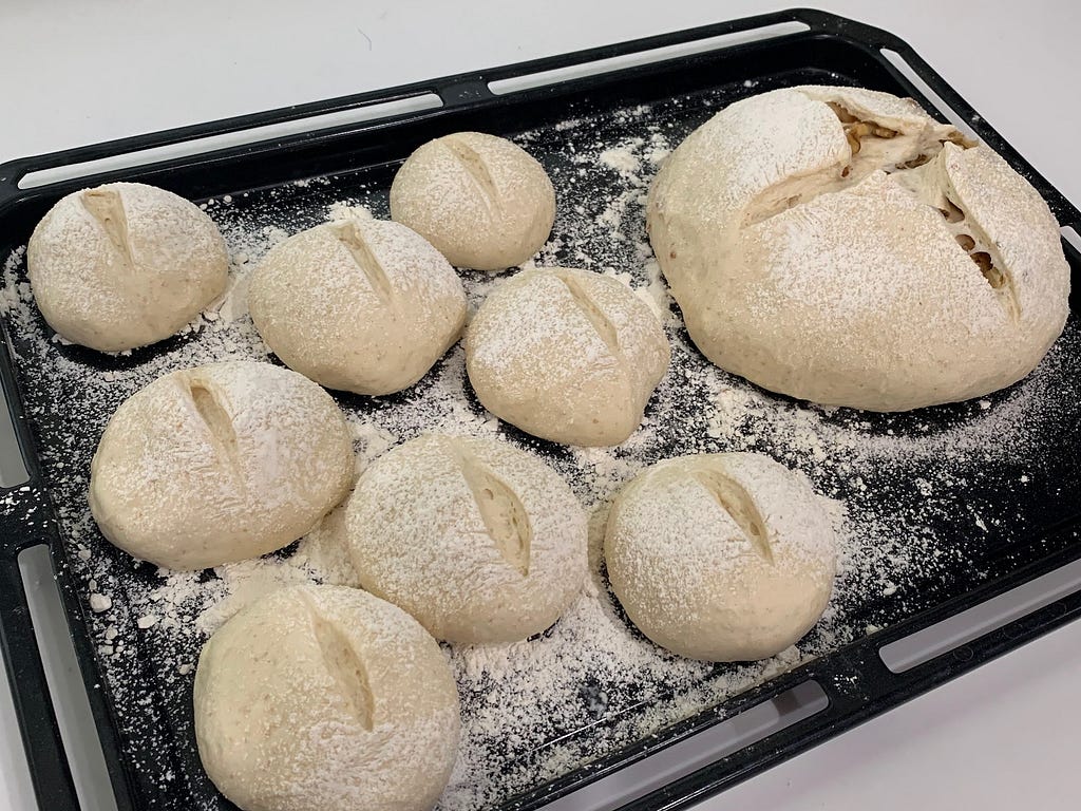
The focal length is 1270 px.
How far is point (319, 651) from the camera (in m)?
0.378
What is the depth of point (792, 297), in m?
0.460
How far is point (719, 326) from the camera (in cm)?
47.1
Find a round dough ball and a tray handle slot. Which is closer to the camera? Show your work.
Round dough ball: pixel (855, 252), depth ≈ 45.8 cm
Tray handle slot: pixel (641, 56), depth ≈ 58.6 cm
Comparison: 45.8 < 58.6
Closer to the camera: round dough ball
